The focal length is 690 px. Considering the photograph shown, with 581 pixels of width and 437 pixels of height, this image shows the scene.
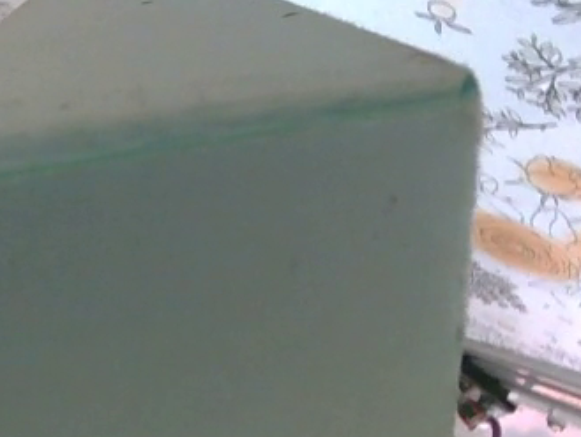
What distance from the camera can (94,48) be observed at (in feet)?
0.238

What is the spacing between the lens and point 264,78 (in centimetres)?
5.2

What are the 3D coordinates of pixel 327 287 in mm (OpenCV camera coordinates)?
(3, 5, 52)

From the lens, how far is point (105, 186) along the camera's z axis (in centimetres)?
4.5

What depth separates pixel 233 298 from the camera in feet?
0.163

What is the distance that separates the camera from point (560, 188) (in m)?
0.176

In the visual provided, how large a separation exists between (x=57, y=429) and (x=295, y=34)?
1.69 inches

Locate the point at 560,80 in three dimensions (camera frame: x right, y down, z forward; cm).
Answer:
(5.1, -2.6, 13.7)

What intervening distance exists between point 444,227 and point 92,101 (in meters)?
0.028

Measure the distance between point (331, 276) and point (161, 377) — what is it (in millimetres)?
15

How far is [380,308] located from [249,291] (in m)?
0.011

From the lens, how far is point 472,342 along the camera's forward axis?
38.7cm

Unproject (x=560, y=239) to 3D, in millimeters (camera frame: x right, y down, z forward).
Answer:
(75, 6, 203)

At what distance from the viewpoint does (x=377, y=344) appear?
0.055m

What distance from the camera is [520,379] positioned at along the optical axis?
406mm

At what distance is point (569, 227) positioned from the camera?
0.633 ft

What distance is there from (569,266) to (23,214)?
20.1 centimetres
